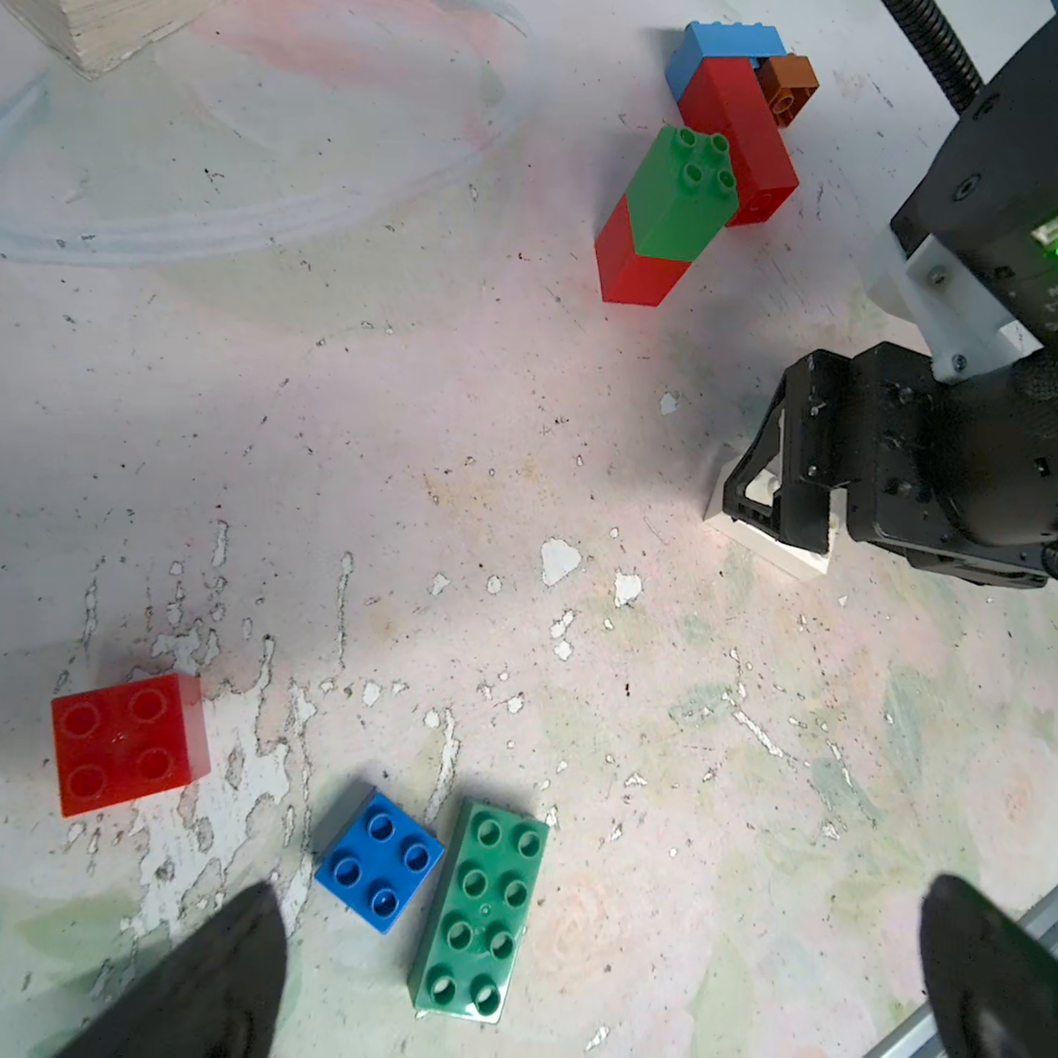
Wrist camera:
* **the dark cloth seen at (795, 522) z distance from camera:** not in view
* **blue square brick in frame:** yes
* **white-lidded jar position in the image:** not in view
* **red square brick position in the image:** (129, 743)
